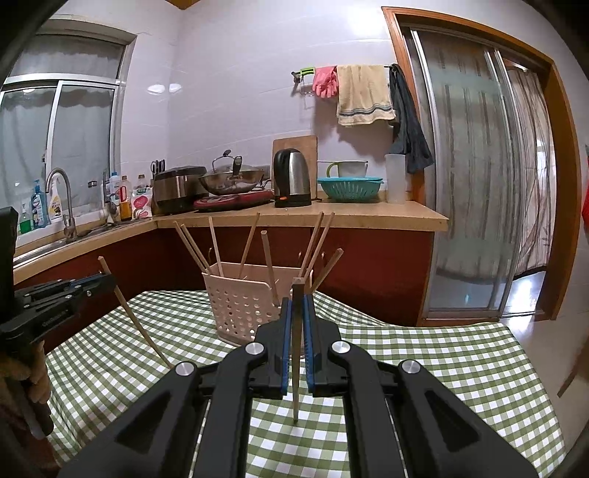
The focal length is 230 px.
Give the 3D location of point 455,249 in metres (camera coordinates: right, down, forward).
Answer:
(1.083, 0.008, 1.258)

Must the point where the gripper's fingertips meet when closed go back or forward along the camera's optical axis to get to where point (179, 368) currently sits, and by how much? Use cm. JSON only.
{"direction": "back", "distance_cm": 6.5}

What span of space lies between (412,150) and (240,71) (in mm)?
1175

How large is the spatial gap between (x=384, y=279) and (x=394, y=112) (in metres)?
0.80

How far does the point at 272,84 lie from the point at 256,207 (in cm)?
82.6

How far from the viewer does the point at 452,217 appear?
121.3 cm

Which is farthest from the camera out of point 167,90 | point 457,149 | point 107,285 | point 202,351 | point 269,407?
point 167,90

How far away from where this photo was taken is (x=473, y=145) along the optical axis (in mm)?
1025

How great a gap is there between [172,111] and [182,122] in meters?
0.20

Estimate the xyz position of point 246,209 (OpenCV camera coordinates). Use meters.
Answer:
(-0.199, -0.158, 0.894)

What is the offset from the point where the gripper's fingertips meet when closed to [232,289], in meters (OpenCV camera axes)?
(-0.101, 0.029, 0.217)

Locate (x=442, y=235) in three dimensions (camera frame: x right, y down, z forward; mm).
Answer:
(973, -84, 1267)

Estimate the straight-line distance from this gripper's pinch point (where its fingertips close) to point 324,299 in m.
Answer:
0.52

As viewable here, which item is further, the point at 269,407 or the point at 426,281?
the point at 426,281

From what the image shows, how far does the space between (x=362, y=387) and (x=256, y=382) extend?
0.04m

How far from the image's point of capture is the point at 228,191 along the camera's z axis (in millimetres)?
961

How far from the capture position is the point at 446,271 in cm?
131.6

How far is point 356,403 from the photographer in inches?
2.07

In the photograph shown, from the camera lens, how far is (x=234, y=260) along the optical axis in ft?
2.66

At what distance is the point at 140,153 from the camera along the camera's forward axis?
124.1 centimetres

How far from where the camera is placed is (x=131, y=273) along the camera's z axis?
30.52 inches

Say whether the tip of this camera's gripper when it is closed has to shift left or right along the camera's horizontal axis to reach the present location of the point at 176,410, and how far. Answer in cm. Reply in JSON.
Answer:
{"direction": "left", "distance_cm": 3.6}

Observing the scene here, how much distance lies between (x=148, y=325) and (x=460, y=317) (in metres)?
1.79

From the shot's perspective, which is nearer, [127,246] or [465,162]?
[127,246]

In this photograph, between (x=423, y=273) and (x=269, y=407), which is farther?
(x=423, y=273)

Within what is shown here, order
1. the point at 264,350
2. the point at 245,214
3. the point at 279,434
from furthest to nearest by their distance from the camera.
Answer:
the point at 245,214, the point at 279,434, the point at 264,350

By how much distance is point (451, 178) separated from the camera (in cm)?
115.1
